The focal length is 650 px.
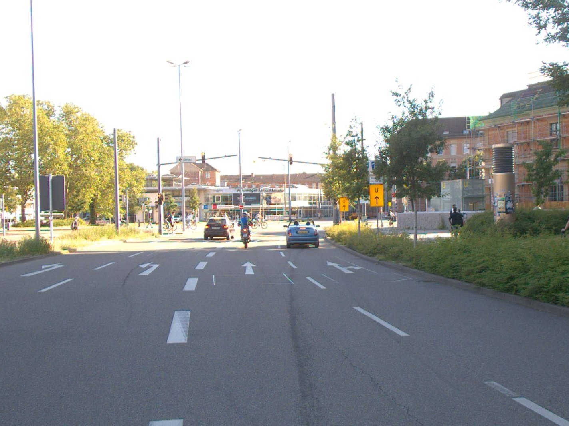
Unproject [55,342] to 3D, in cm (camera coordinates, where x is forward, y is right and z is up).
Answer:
(821, -282, -154)

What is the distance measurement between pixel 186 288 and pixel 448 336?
7697 millimetres

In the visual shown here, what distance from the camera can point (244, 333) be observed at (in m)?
8.77

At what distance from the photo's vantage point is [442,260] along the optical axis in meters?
16.2

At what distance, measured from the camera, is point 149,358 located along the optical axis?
719 cm

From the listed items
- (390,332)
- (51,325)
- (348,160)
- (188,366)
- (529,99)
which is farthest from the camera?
(529,99)

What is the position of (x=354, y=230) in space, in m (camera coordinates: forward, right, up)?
(35.39, 3.84, -0.94)

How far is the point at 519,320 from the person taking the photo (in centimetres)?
961

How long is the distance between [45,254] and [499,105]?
57.8 metres

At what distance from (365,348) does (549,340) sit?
2412 mm

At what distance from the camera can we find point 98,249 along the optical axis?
3101 cm

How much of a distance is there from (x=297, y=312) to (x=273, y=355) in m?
3.48

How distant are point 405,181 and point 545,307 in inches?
431

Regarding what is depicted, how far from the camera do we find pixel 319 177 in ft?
147

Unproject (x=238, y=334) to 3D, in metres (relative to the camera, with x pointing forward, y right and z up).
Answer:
(8.74, -0.62, -1.56)

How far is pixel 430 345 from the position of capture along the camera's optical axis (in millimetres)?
7842

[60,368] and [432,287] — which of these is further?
[432,287]

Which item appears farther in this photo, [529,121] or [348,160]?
[529,121]

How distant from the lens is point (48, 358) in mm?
7337

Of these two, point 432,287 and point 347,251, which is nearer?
point 432,287

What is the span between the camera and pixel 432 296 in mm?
12723

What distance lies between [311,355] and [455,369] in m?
1.70

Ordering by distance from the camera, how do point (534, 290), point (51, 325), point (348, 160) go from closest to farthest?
point (51, 325)
point (534, 290)
point (348, 160)
